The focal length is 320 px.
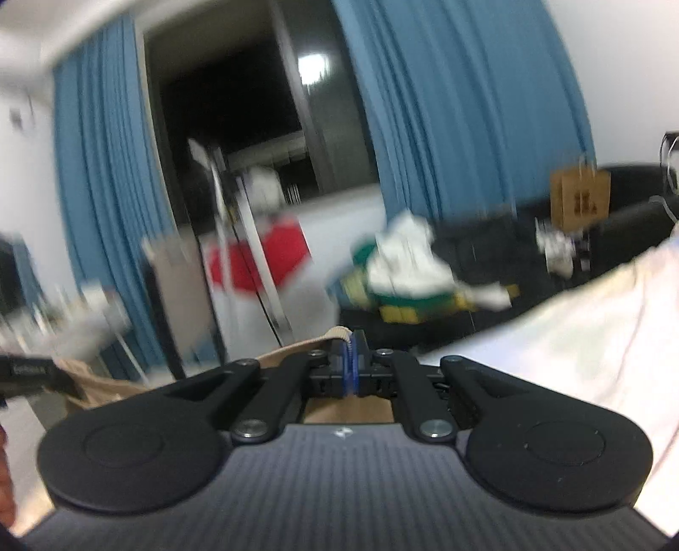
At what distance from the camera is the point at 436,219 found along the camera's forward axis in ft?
4.18

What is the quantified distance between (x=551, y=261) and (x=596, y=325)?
2.302ft

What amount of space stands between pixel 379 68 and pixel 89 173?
1685mm

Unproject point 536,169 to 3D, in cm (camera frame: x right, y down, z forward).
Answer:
(96.6, -47.9, 133.4)

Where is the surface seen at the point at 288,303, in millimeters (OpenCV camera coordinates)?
(-279, 193, 1515)

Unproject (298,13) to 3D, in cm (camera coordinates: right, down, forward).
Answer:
(-26.5, -141.3, 135.0)

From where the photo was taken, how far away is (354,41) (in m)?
1.19

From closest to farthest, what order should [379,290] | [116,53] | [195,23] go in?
1. [379,290]
2. [116,53]
3. [195,23]

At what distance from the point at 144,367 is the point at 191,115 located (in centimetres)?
153.0

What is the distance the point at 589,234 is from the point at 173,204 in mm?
1918

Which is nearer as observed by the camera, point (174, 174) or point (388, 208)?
point (388, 208)

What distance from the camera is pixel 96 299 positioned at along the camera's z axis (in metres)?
1.26

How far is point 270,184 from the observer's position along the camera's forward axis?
1745 mm

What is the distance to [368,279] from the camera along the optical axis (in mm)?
1048

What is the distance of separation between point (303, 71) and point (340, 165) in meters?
0.57

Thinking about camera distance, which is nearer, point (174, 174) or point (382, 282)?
point (382, 282)

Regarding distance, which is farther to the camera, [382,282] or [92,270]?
[92,270]

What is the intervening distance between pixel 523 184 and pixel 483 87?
0.51 m

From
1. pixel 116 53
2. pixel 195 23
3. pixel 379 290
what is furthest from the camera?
pixel 195 23

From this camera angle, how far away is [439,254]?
101.1 centimetres

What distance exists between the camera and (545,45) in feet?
3.81

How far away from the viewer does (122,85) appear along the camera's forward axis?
1.23 meters

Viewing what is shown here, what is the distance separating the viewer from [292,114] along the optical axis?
1.62 meters
